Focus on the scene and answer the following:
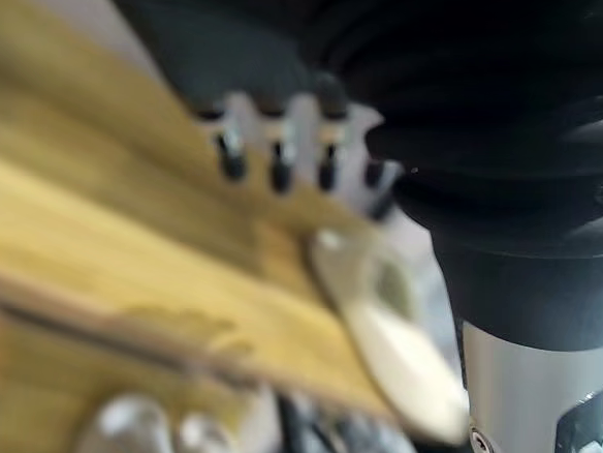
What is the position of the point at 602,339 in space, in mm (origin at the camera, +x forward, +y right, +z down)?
(79, 79, 30)

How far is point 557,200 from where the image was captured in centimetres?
6.2

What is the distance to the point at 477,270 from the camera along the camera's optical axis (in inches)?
3.35

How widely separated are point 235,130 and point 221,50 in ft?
0.197

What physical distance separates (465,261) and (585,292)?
2.8cm

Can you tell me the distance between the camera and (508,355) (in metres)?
0.092

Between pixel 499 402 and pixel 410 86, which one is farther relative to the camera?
pixel 499 402

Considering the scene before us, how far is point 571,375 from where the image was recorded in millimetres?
86

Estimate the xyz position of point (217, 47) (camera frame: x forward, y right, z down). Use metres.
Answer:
(0.086, -0.021, -0.045)

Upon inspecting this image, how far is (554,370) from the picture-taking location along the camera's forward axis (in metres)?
0.087

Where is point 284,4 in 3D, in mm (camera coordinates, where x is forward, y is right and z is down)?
(69, -3, -45)

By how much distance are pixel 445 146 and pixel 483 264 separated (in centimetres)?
3.8

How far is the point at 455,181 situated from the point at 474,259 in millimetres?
26

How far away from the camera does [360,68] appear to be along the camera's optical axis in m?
0.070

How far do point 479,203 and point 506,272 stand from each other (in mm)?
24

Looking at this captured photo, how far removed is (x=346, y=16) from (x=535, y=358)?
0.327 ft

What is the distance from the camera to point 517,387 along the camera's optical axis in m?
0.094

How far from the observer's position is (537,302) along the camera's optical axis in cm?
7.9

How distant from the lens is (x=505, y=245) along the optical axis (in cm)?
6.7

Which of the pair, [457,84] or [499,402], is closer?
[457,84]
